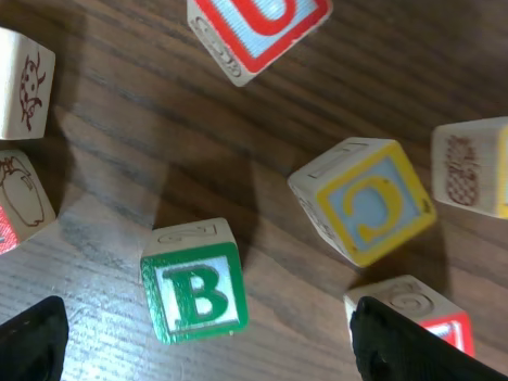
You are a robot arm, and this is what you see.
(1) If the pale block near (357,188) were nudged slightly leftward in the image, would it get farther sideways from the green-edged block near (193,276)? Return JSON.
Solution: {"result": "no"}
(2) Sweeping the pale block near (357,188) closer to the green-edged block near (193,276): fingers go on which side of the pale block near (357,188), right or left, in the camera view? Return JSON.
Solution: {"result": "right"}
